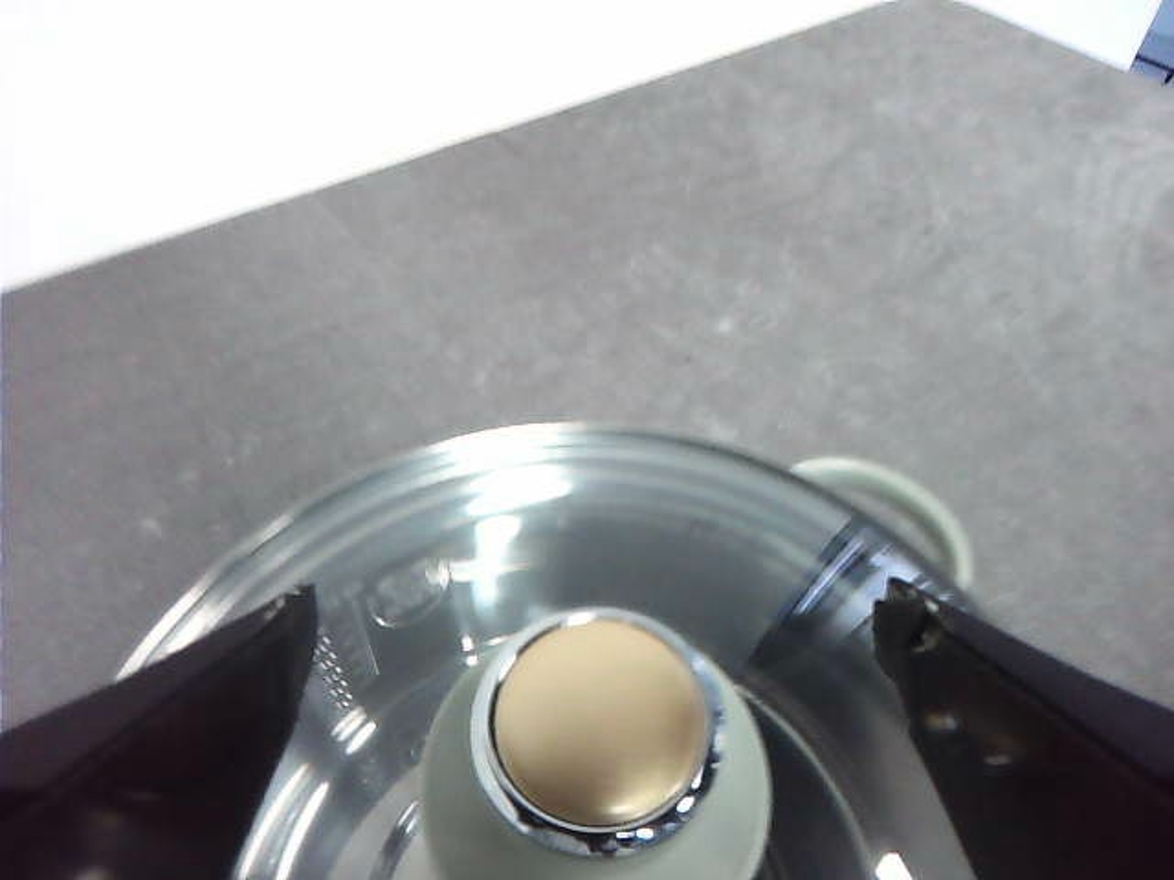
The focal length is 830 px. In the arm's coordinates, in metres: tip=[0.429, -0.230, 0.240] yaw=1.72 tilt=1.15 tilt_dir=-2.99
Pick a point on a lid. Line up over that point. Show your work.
Lid: at (487, 532)
Going straight down, the gripper lands at: (599, 700)
Gap right in the picture ≈ -0.035 m
Gap up in the picture ≈ 0.090 m
Picture right, in the arm's axes = (cos(yaw), sin(yaw)) = (cos(1.72), sin(1.72)) = (-0.149, 0.989)
Picture up, in the arm's axes = (-sin(yaw), cos(yaw)) = (-0.989, -0.149)
Move = gap right * picture right + gap up * picture up = -0.035 * (-0.149, 0.989) + 0.090 * (-0.989, -0.149) = (-0.084, -0.048) m
New position = tip + move = (0.429, -0.230) + (-0.084, -0.048) = (0.345, -0.278) m
Distance to move = sqrt((-0.084)^2 + (-0.048)^2) = 0.097 m
Lined up to begin with (within 0.02 m)? 0.097 >= 0.02, so no
